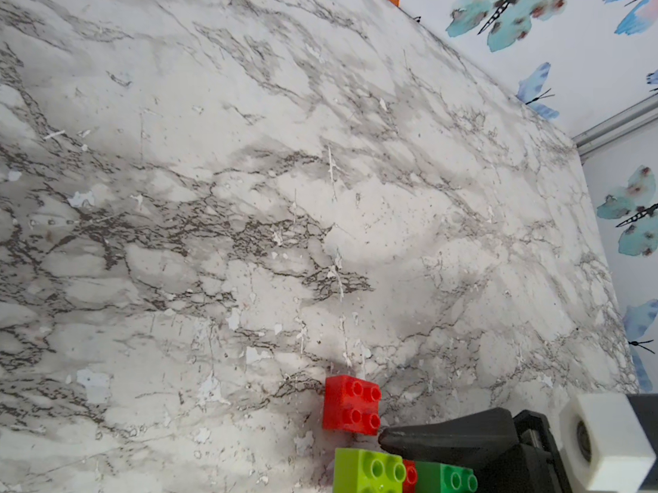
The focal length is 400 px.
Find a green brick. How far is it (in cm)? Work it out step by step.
Pixel: (368, 472)
Edges: (333, 485), (401, 489)
Apparent size = sqrt((401 - 333)^2 + (489 - 485)^2) = 68 px
Actual size: about 3.3 cm
Depth = focal length * actual size / apparent size = 400 * 3.3 / 68 = 19.4 cm
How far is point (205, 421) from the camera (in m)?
0.22
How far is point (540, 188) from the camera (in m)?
0.57
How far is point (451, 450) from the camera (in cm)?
22.2
